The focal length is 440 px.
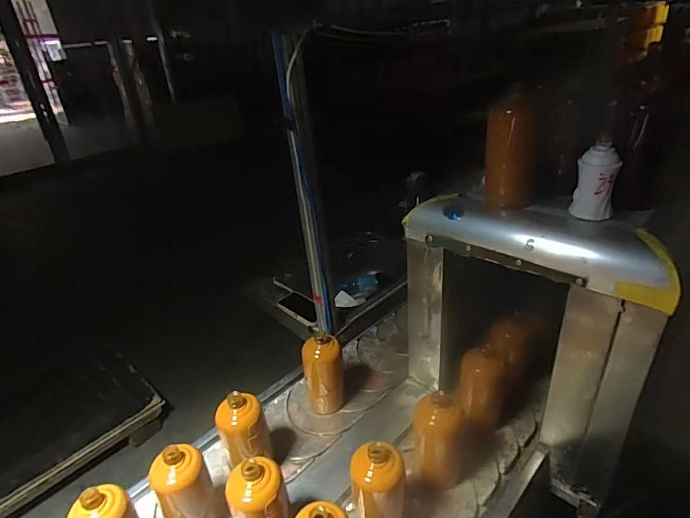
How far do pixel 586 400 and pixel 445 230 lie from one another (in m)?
0.361

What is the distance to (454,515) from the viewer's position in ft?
2.426

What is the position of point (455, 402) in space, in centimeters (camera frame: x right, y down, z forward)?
(18.5, 24.2, 74.1)

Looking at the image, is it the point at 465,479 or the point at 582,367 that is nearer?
the point at 582,367

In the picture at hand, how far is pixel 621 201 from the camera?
2.193 ft

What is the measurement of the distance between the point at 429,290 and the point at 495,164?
26.3 centimetres

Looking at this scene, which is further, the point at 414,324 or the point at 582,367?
the point at 414,324

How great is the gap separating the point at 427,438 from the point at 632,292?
39.1 cm

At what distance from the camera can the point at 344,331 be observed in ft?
3.950

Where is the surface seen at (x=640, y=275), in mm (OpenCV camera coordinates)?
(386, 21, 576)

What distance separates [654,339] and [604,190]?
21.8cm

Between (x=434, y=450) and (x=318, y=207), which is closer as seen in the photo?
(x=434, y=450)

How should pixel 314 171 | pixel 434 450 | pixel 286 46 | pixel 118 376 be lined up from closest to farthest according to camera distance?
pixel 434 450
pixel 286 46
pixel 314 171
pixel 118 376

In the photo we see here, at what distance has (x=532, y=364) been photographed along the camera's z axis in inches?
39.80

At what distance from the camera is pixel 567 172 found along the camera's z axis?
74.7cm

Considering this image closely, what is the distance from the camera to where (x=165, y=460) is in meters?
0.683

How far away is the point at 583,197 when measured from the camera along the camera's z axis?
66.3cm

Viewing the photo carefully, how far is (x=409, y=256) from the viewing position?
0.846 metres

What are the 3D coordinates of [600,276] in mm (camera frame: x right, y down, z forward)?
(358, 24, 614)

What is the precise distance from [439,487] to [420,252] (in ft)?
1.387

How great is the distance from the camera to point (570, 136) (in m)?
0.737

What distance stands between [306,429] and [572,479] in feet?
1.698

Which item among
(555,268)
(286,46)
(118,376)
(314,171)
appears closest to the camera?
(555,268)
